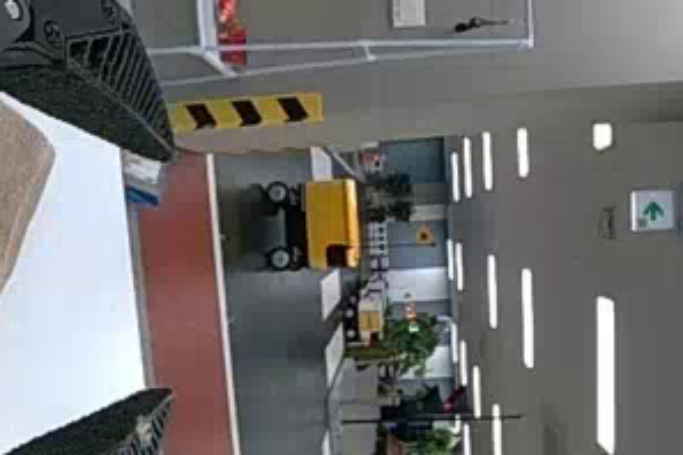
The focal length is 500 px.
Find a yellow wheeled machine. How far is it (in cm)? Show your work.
Pixel: (320, 203)
Edges: (312, 182), (312, 267)
Size in the image = 267 - 182 = 85 px
Actual size: about 69.5 cm
Depth = focal length * actual size / size in the image = 500 * 69.5 / 85 = 408.8 cm
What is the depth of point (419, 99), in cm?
195.2
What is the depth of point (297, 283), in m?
5.439
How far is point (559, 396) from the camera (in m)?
5.334
